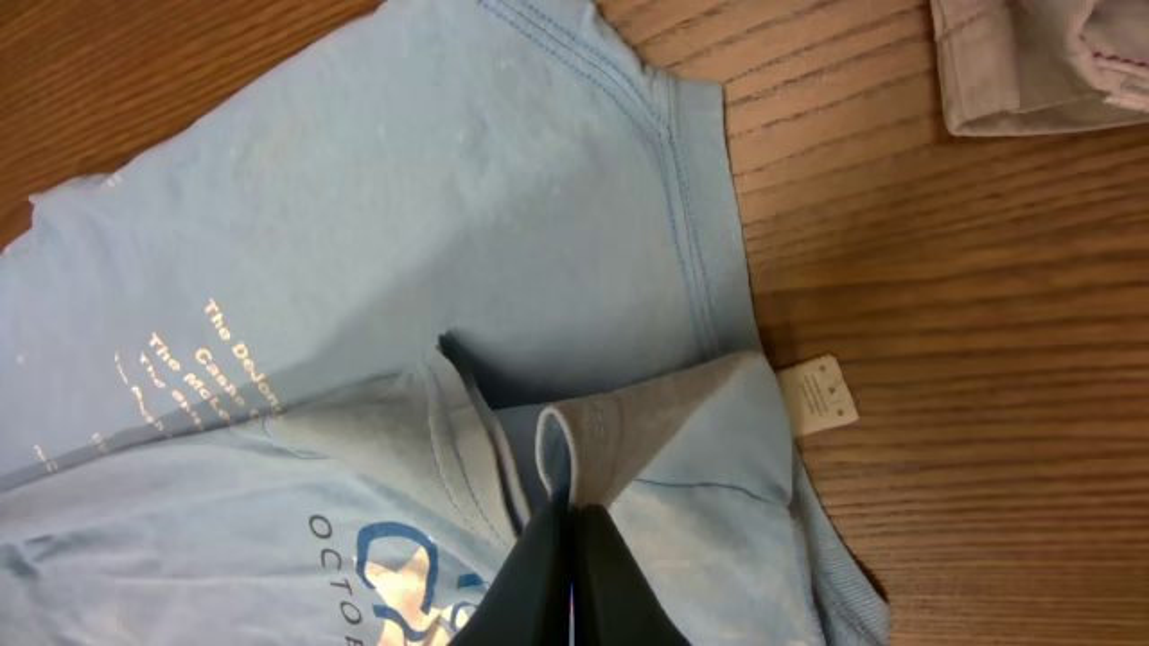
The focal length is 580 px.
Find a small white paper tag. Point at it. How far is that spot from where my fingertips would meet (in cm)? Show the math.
Where the fingertips would meet: at (568, 534), depth ≈ 9.5 cm
Small white paper tag: at (819, 402), depth ≈ 21.0 cm
Ahead = object depth - fingertip depth = 21.0 - 9.5 = 11.5 cm
Right of the fingertips ≈ 9.1 cm
Down from the fingertips ≈ -0.5 cm
Total distance = sqrt(ahead^2 + right^2 + down^2) = sqrt(11.5^2 + 9.1^2 + (-0.5)^2) = 14.7 cm
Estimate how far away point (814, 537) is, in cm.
22.2
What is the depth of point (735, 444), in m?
0.22
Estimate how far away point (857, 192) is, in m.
0.19
